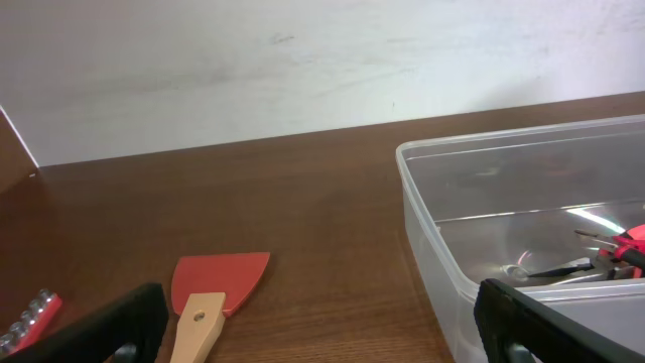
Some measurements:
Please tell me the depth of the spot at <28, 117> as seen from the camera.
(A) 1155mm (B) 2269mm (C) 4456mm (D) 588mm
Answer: (D) 588mm
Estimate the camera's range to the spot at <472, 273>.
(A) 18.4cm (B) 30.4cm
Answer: (B) 30.4cm
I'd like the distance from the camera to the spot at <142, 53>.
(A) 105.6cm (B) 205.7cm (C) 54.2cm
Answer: (C) 54.2cm
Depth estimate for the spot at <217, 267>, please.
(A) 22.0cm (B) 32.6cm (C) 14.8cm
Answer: (B) 32.6cm
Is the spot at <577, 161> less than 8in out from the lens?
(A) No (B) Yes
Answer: (A) No
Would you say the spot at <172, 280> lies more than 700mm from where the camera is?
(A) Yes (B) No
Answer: (B) No
